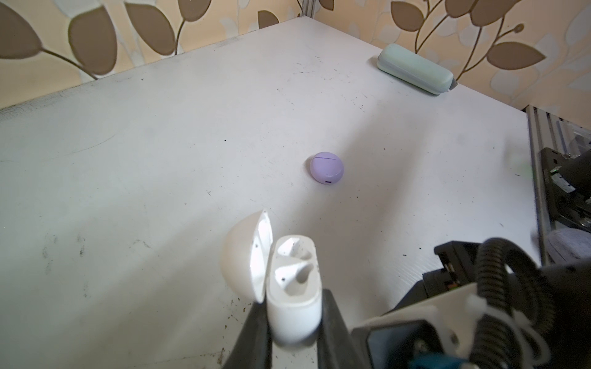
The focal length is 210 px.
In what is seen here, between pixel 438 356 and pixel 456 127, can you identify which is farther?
pixel 456 127

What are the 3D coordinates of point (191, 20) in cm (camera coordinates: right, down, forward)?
(-23.5, -34.4, 46.4)

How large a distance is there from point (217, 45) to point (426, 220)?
56.1 centimetres

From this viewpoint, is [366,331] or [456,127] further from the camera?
[456,127]

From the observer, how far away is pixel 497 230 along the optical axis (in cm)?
29.4

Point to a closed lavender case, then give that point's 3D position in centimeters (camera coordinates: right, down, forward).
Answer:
(326, 168), at (4.4, -2.0, 28.8)

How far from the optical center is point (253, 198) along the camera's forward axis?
26.6cm

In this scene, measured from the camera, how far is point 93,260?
0.200 meters

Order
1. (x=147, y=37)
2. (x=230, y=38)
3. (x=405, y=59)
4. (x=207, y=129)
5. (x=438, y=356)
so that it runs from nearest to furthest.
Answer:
(x=438, y=356), (x=207, y=129), (x=147, y=37), (x=405, y=59), (x=230, y=38)

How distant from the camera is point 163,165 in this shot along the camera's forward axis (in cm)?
27.6

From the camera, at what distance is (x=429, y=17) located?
586mm

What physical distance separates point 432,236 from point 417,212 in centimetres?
3.4

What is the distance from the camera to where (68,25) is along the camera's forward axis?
326 millimetres

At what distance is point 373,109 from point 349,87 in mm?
81

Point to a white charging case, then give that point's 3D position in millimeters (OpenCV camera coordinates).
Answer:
(295, 319), at (0, 42, 68)

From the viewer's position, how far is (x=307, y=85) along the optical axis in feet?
1.467

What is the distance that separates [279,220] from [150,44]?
0.451 metres

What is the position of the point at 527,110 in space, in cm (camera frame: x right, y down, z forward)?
(62.0, -18.3, 55.0)

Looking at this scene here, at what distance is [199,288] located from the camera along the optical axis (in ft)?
0.654
